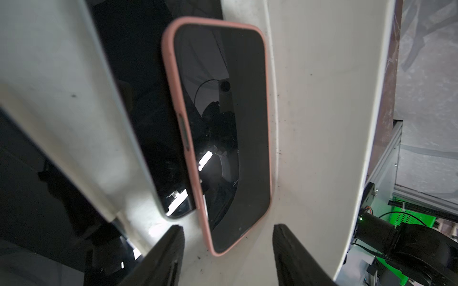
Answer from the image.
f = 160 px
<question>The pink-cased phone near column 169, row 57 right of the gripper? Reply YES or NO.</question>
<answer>NO</answer>
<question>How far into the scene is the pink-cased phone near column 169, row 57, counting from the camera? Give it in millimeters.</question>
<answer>~78 mm</answer>
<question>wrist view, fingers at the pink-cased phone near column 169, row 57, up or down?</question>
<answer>up</answer>
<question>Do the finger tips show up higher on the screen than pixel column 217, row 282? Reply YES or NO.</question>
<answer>YES</answer>
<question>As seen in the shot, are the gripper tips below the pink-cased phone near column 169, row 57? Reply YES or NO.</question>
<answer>YES</answer>
